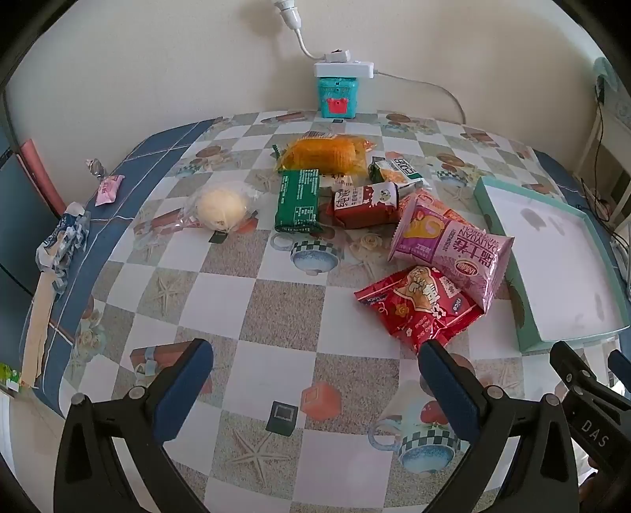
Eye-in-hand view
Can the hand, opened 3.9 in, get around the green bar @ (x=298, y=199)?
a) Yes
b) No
a

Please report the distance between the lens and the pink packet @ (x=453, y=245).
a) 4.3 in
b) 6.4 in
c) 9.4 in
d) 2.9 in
b

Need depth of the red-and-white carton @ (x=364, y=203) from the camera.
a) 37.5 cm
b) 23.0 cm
b

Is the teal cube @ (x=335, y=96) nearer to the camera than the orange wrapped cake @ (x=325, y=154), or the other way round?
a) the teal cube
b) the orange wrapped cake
b

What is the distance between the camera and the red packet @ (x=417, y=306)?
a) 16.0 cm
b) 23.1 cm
a

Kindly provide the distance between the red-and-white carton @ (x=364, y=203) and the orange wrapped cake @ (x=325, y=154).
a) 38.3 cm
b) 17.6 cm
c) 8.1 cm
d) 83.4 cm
c

